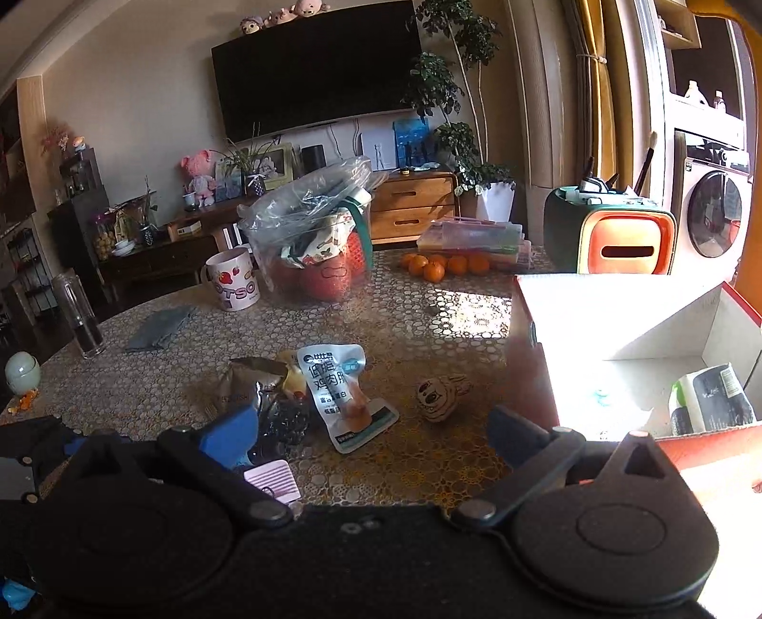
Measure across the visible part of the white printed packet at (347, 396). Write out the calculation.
Real span ≈ 10.7 cm
Opposite edges: (319, 344), (371, 438)
Span in the image = √((371 - 319)² + (438 - 344)²) = 107 px
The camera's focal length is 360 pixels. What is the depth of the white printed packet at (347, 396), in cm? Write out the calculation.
Distance = focal length · real span / span in the image = 360 · 10.7 / 107 = 36.0 cm
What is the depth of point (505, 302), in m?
0.493
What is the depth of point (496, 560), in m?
0.043
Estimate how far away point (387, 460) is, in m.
0.294
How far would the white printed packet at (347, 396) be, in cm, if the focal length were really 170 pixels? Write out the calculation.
Distance = focal length · real span / span in the image = 170 · 10.7 / 107 = 17.0 cm
